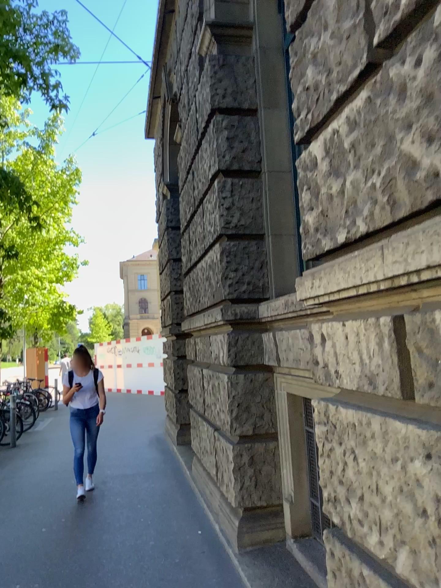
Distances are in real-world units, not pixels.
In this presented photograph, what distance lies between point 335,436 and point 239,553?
6.95 ft

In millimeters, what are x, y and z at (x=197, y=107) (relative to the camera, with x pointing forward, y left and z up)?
(4434, 218, 1681)

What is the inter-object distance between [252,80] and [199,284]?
1876 millimetres

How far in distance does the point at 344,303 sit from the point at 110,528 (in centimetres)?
346

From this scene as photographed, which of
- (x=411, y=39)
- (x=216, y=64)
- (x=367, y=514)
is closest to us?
(x=411, y=39)

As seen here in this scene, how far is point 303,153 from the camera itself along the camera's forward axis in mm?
2031

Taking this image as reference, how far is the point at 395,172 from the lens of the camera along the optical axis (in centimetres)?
135

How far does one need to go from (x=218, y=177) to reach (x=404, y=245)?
2765 millimetres

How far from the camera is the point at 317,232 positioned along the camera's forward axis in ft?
6.24

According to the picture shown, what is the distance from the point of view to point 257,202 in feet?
12.6

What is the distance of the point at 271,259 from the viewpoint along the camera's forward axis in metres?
3.78

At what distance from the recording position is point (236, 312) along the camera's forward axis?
3.76m

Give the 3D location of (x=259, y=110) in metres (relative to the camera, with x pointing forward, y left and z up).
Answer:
(3.91, -0.31, 1.46)

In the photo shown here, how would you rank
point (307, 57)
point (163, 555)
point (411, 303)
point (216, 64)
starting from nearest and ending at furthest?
point (411, 303), point (307, 57), point (163, 555), point (216, 64)

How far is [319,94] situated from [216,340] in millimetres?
2422

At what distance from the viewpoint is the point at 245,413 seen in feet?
12.0

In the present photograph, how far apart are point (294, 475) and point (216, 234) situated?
1910mm

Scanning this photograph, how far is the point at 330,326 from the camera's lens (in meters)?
1.83

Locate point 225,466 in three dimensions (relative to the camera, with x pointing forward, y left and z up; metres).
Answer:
(3.77, -0.03, -1.35)

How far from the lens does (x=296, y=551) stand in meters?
3.18

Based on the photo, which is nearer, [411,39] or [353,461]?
[411,39]

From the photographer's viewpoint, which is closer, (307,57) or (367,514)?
(367,514)
